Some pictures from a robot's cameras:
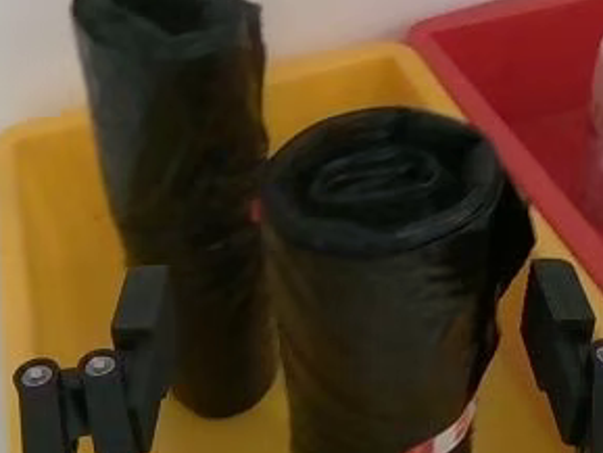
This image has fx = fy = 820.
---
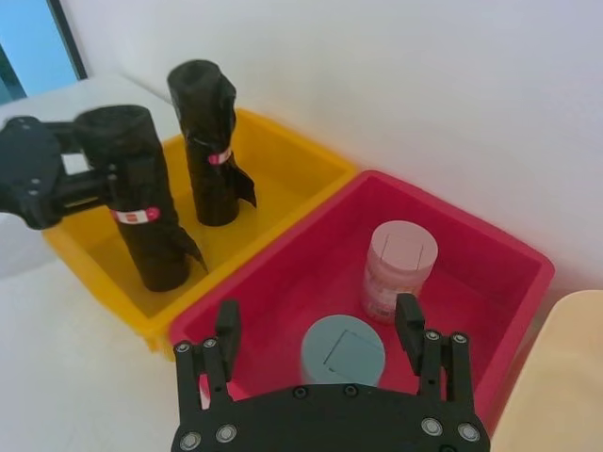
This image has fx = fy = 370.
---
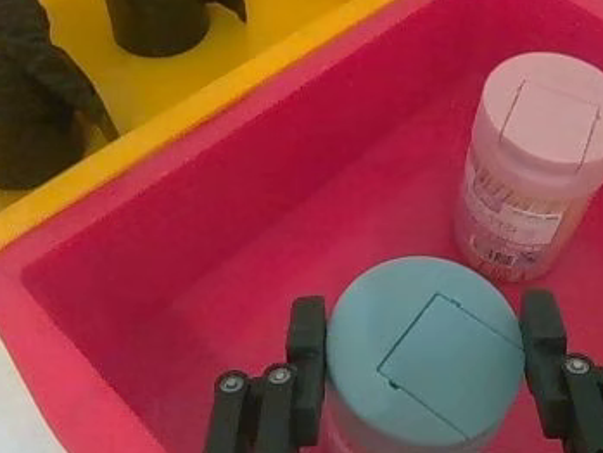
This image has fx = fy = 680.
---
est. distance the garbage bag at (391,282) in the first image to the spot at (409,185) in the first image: 2.0 cm
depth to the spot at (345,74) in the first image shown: 36.5 cm
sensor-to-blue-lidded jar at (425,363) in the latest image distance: 15.3 cm
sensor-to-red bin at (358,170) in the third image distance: 29.3 cm
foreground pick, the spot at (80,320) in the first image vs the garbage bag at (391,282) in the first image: the garbage bag at (391,282) in the first image
